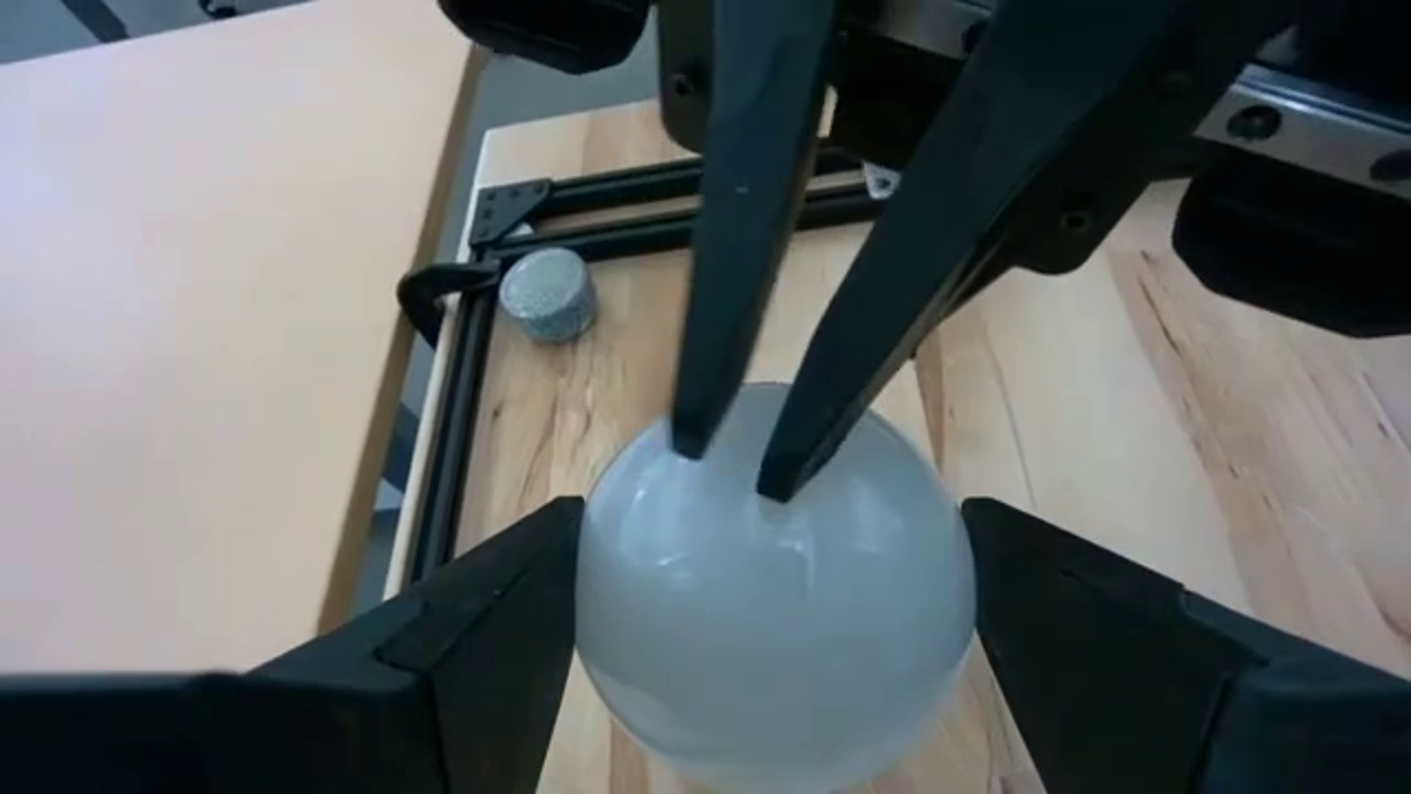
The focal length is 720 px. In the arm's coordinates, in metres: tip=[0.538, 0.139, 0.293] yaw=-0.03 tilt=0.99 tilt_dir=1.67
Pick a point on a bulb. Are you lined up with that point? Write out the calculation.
Bulb: at (770, 585)
Spot straight below the gripper: (777, 528)
Gap right in the image ≈ 0.000 m
Gap up in the image ≈ -0.014 m
Image right, in the arm's axes = (cos(yaw), sin(yaw)) = (cos(-0.03), sin(-0.03)) = (1.000, -0.030)
Image up, in the arm's axes = (-sin(yaw), cos(yaw)) = (0.030, 1.000)
Move = gap right × image right + gap up × image up = 0.000 × (1.000, -0.030) + (-0.014) × (0.030, 1.000) = (0.000, -0.014) m
New position = tip + move = (0.538, 0.139) + (0.000, -0.014) = (0.538, 0.125) m
Distance to move = √(0.000² + (-0.014)²) = 0.014 m
Lined up (within 0.02 m)? 0.014 < 0.02, so yes
